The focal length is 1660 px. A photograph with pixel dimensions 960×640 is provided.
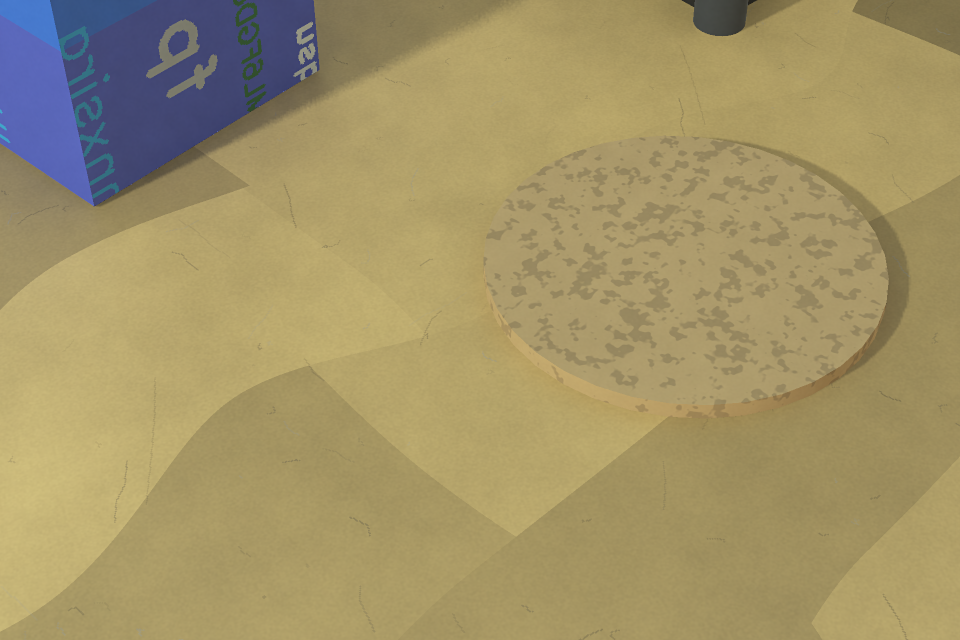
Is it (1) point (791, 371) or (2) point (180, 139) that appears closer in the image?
(1) point (791, 371)

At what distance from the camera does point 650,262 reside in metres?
0.37

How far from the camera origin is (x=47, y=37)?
14.14 inches

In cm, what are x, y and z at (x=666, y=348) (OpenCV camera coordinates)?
(3.9, 0.6, 34.9)

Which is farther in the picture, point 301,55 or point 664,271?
point 301,55

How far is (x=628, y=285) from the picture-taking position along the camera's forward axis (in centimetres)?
36.3

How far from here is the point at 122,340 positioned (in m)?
0.36

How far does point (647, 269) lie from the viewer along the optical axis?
0.37 meters

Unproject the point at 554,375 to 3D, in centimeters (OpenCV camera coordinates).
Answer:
(1.6, 1.2, 34.8)

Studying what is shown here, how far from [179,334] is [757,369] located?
0.12 meters

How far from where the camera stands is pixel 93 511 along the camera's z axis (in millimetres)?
323

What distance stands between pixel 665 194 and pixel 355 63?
96mm

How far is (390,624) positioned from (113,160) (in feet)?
0.47

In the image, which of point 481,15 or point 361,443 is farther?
point 481,15

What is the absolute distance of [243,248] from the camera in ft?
1.24

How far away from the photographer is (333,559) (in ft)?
1.03
